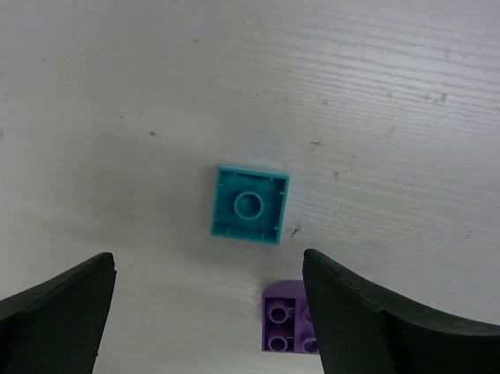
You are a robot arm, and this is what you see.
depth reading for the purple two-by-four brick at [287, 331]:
17.0 centimetres.
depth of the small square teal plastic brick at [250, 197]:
15.6 centimetres.
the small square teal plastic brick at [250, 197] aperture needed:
3.1 centimetres.
